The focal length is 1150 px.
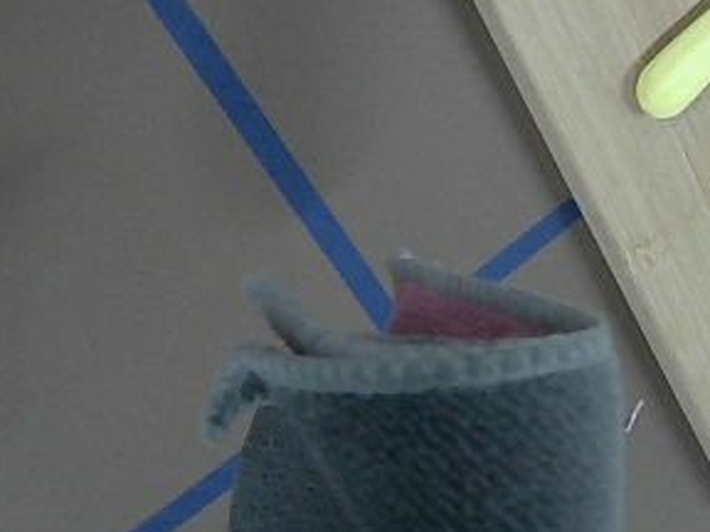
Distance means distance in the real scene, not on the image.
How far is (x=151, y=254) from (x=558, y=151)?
0.478 ft

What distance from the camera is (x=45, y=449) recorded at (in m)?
0.388

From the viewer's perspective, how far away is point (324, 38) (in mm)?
371

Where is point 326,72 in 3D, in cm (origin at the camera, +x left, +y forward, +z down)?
(0.9, 37.5, -6.3)

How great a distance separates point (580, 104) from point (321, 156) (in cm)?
9.2

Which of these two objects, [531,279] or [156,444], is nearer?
[156,444]

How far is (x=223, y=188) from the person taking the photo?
1.237 ft

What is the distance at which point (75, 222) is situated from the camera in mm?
366

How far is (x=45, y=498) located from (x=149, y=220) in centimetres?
9.9

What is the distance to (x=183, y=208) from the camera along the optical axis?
37.5cm

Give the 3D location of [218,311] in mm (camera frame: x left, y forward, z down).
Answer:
(45, 391, 15)

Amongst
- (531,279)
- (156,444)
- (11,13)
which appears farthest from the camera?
(531,279)

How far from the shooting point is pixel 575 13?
381mm

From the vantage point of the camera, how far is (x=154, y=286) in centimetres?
38.1

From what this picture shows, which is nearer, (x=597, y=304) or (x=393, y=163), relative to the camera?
(x=393, y=163)

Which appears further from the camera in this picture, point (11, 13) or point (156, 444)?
point (156, 444)

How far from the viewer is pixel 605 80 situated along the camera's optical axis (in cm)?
39.3

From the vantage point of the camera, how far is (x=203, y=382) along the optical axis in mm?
399

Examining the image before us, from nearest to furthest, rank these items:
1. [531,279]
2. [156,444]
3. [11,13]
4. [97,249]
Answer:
[11,13] < [97,249] < [156,444] < [531,279]

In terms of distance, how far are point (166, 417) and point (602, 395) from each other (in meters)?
0.282

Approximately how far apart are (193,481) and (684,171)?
20.8 cm

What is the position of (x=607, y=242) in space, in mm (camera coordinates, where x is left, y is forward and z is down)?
(-94, 422, -8)

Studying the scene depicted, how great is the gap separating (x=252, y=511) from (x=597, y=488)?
81 millimetres
